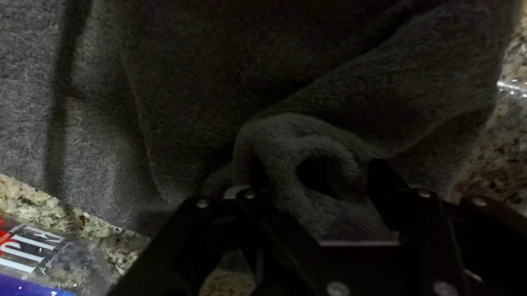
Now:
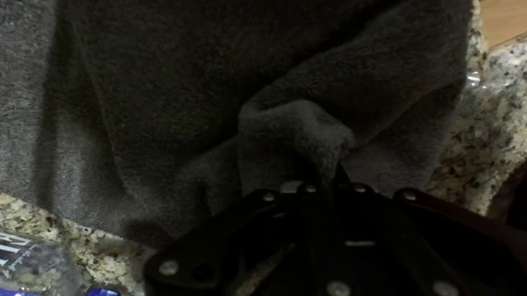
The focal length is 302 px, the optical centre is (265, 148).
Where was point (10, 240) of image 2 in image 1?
[45, 237]
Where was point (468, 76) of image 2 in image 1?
[514, 87]
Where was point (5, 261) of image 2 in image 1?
[42, 258]
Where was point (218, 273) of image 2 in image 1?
on the gripper
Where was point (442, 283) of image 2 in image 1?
on the gripper
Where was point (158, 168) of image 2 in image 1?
[192, 173]
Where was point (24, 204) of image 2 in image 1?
[59, 202]
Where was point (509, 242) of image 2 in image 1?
on the gripper
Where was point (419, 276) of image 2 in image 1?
on the gripper
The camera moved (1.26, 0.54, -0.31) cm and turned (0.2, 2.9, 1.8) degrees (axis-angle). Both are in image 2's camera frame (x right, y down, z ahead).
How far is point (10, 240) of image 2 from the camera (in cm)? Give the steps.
In image 1: (45, 237)
Lens distortion: small
Corrected for the turn = (45, 237) rotated by (-0.2, -2.9, -1.8) degrees = (24, 249)
Shift in x = 24 - 10 = 14 px
Pixels from centre = 24 - 265 = -241 px
Depth = (focal length * move right - pixels from centre * move ahead) / shift = (302 * 1.26 - (-241) * (-0.31)) / 14 = (380.52 - 74.71) / 14 = 305.81 / 14 = 21.8 cm
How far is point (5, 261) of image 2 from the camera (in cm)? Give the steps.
In image 1: (42, 258)
Lens distortion: small
Corrected for the turn = (42, 258) rotated by (-0.2, -2.9, -1.8) degrees = (21, 271)
Shift in x = 21 - 5 = 16 px
Pixels from centre = 21 - 265 = -244 px
Depth = (focal length * move right - pixels from centre * move ahead) / shift = (302 * 1.26 - (-244) * (-0.31)) / 16 = (380.52 - 75.64) / 16 = 304.88 / 16 = 19.1 cm
